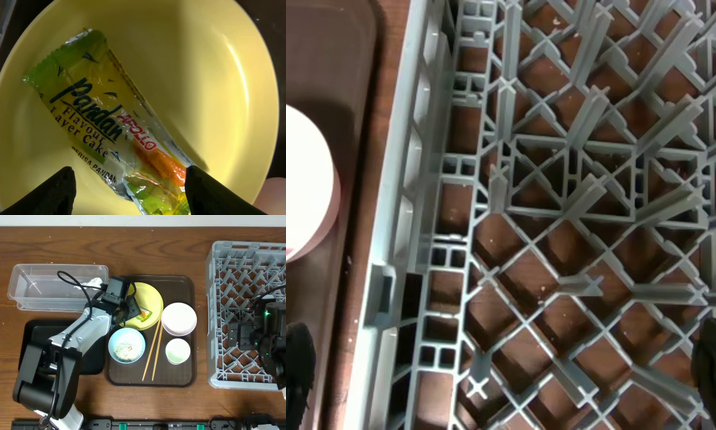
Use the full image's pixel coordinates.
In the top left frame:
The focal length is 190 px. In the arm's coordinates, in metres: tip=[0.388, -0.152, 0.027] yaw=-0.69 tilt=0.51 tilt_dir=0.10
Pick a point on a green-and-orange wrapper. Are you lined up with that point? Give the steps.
Green-and-orange wrapper: pixel (114, 129)
Going straight down, the gripper lands at: (115, 162)
Offset right in the picture ≈ 0.000 m
Offset up in the picture ≈ 0.019 m
Picture right, in the arm's axes = (cos(yaw), sin(yaw)) = (cos(-0.69), sin(-0.69)) = (0.771, -0.637)
Picture up, in the arm's axes = (-sin(yaw), cos(yaw)) = (0.637, 0.771)
Move = offset right · picture right + offset up · picture up = 0.000 · (0.771, -0.637) + 0.019 · (0.637, 0.771) = (0.012, 0.015) m
Goal = tip + move = (0.388, -0.152) + (0.012, 0.015) = (0.400, -0.137) m
Distance to move = √(0.012² + 0.015²) = 0.019 m
Lined up (within 0.02 m)? 0.019 < 0.02, so yes
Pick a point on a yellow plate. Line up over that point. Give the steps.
Yellow plate: pixel (222, 89)
Going straight down, the gripper lands at: (115, 162)
Offset right in the picture ≈ 0.086 m
Offset up in the picture ≈ 0.042 m
Picture right, in the arm's axes = (cos(yaw), sin(yaw)) = (cos(-0.69), sin(-0.69)) = (0.771, -0.637)
Picture up, in the arm's axes = (-sin(yaw), cos(yaw)) = (0.637, 0.771)
Move = offset right · picture right + offset up · picture up = 0.086 · (0.771, -0.637) + 0.042 · (0.637, 0.771) = (0.093, -0.022) m
Goal = tip + move = (0.388, -0.152) + (0.093, -0.022) = (0.481, -0.174) m
Distance to move = √(0.093² + (-0.022)²) = 0.096 m
Lined up already (within 0.02 m)? 0.096 ≥ 0.02, so no
